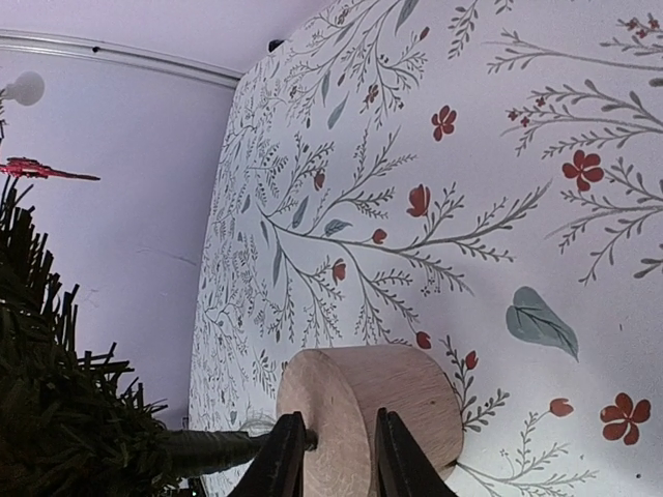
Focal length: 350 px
What's the distance to point <516, 239> from the camera position? Round it. Answer: 12 cm
Tell me: point <400, 216> or point <244, 241>, which is nearer the camera? Answer: point <400, 216>
Which has the larger distance to the camera, point <402, 321> or point <605, 412>? Answer: point <402, 321>
Distance of point <588, 111> from camera < 18 cm? Return a boolean. Answer: true
i need the depth for point <555, 253>
Round it. Answer: 10 cm
